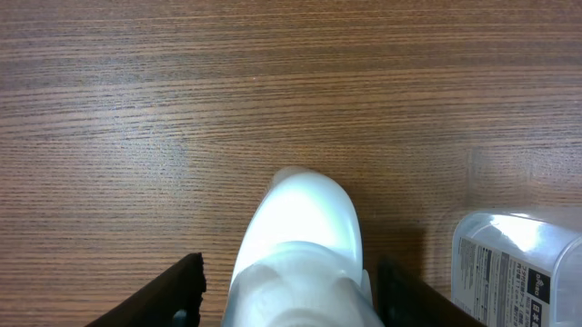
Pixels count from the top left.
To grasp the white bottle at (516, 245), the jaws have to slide right.
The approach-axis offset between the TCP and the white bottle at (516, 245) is 0.025 metres.
